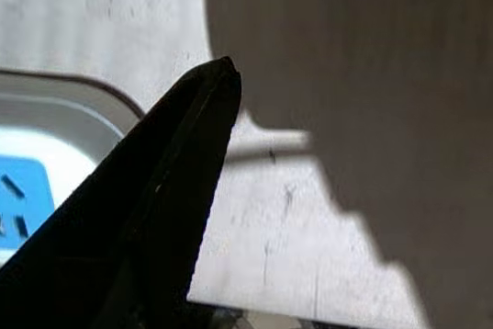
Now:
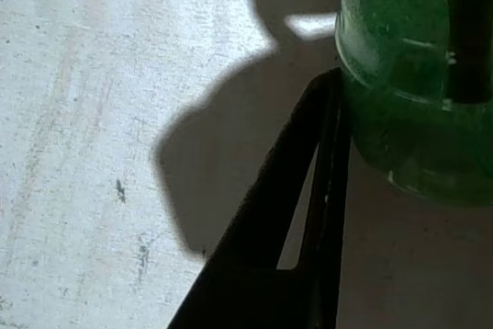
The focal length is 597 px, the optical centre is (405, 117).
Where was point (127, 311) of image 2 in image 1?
[276, 230]
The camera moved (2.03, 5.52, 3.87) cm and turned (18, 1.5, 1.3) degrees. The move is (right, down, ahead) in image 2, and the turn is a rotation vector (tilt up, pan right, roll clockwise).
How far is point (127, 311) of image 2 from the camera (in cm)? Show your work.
Match in image 1: (276, 230)
Lens distortion: small
Corrected for the turn = (276, 230) rotated by (-18, -1.5, -1.3) degrees = (248, 449)
Shift in y = 449 - 311 = 138 px
Pixels from centre = 449 - 117 = 332 px
Depth = (focal length * move down - pixels from centre * move ahead) / shift = (597 * 5.52 - 332 * 3.87) / 138 = (3295.44 - 1284.84) / 138 = 2010.6 / 138 = 14.6 cm
